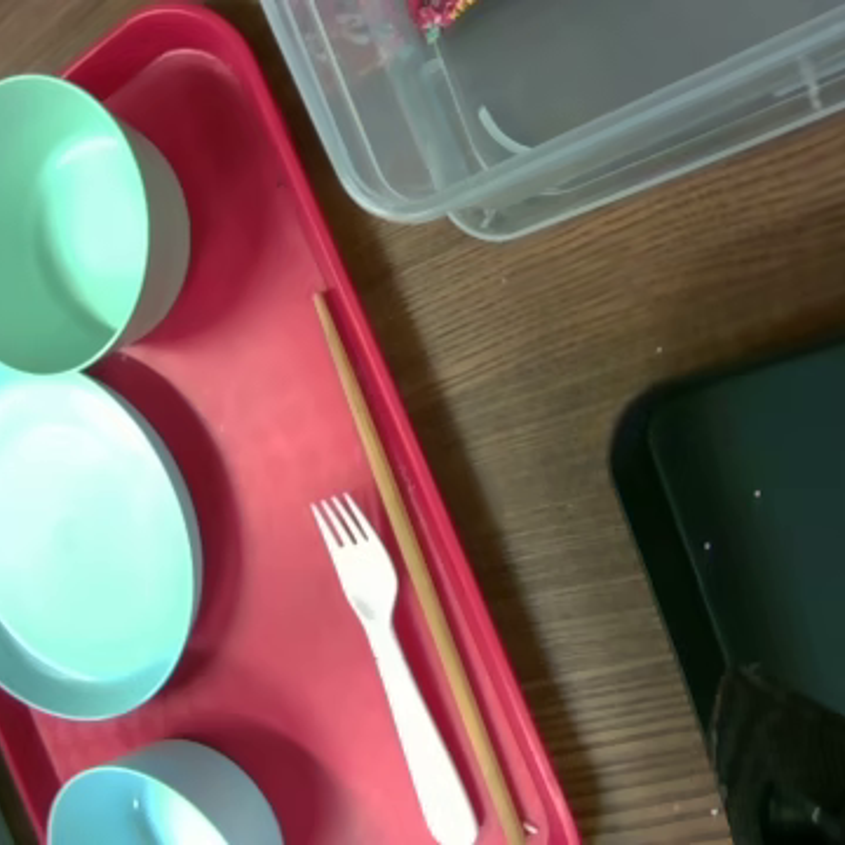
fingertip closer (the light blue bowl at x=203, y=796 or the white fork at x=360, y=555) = the white fork
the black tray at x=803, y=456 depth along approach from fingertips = 6 inches
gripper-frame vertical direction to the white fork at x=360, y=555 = down
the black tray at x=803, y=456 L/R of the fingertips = right
